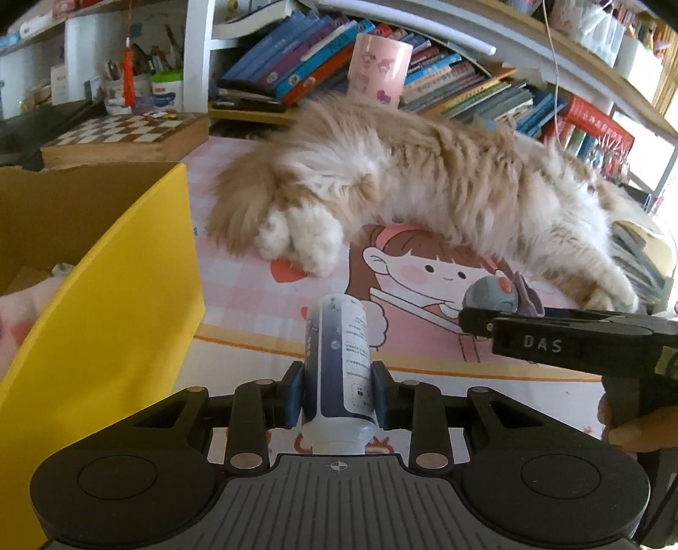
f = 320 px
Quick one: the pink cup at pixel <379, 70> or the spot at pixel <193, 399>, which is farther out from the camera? the pink cup at pixel <379, 70>
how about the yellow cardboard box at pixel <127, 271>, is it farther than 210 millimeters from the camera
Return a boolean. false
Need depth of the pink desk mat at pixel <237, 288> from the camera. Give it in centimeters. 23.7 centimeters
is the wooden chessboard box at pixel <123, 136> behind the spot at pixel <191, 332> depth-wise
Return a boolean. true
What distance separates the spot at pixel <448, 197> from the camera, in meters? 0.309 meters
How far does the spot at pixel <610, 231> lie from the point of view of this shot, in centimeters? 32.3 centimeters
